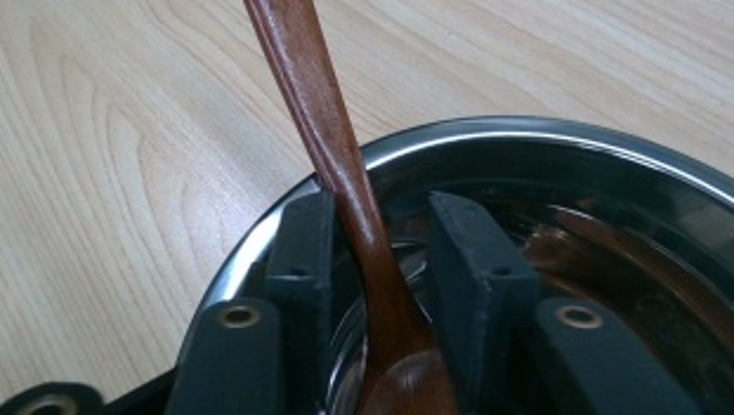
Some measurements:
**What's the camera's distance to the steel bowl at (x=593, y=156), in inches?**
4.7 inches.

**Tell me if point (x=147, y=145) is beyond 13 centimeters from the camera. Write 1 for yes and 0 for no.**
1

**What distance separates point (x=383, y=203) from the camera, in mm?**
108 millimeters.

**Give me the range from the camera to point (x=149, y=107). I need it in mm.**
192 millimeters.

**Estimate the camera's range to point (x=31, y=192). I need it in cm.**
17.4 centimeters.

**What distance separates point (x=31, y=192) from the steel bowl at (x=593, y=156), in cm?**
17.9 centimeters.

